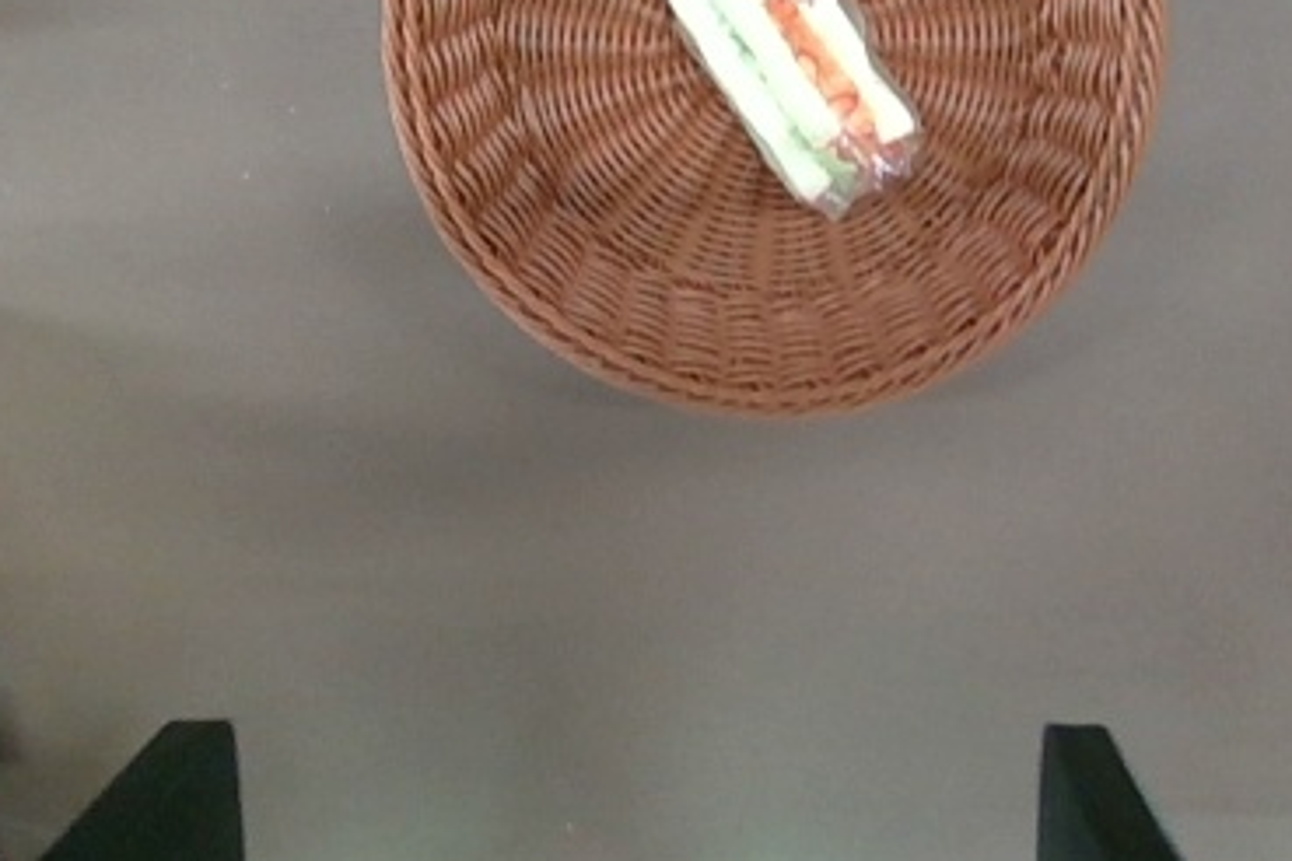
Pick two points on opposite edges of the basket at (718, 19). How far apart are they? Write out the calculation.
Actual size ~ 28.8 cm
Endpoints: (386, 19), (1164, 19)
Apparent size = 1164 - 386 = 778 px
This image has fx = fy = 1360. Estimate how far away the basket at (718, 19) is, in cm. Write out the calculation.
Depth = focal length * actual size / apparent size = 1360 * 28.8 / 778 = 50.3 cm
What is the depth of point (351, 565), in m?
0.64
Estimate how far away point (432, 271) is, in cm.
59.1
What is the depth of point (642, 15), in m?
0.55
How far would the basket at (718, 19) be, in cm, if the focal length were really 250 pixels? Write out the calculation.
Depth = focal length * actual size / apparent size = 250 * 28.8 / 778 = 9.3 cm
